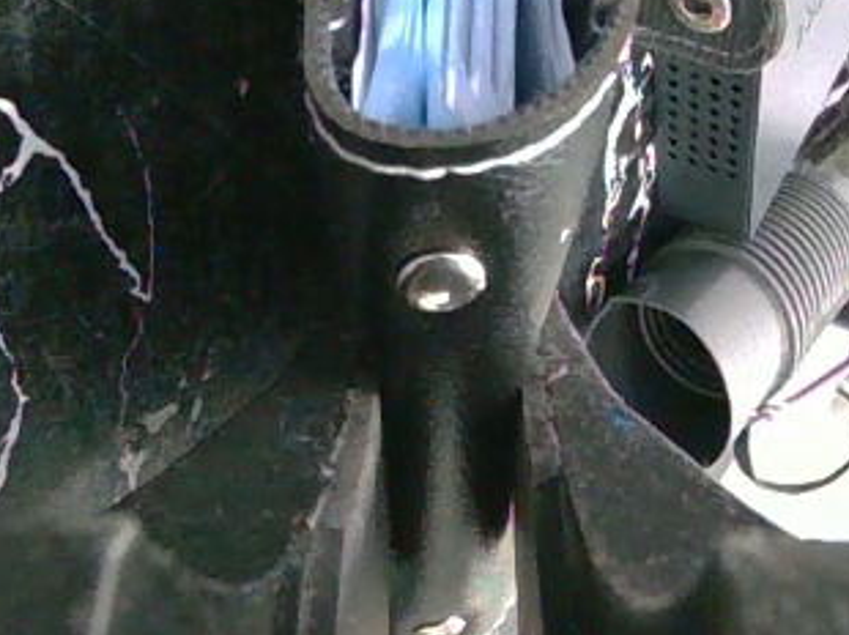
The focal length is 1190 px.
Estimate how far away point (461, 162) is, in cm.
8.4
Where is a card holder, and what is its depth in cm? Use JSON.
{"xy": [455, 206], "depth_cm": 8.7}
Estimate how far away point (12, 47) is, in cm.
10.7
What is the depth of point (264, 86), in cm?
14.2
